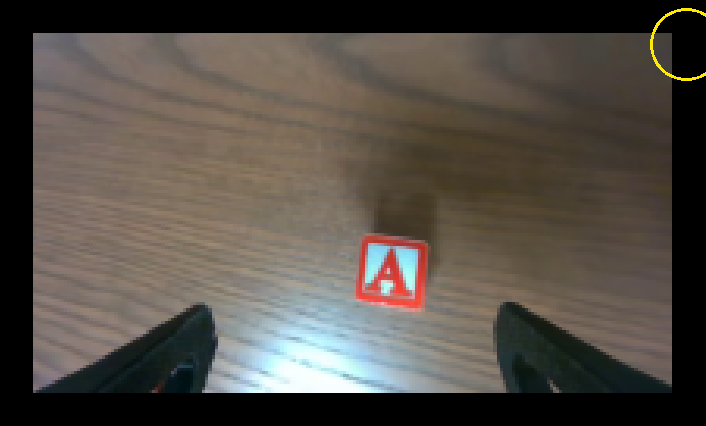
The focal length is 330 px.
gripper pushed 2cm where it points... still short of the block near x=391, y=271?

yes

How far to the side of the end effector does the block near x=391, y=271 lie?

Probably 2cm to the right.

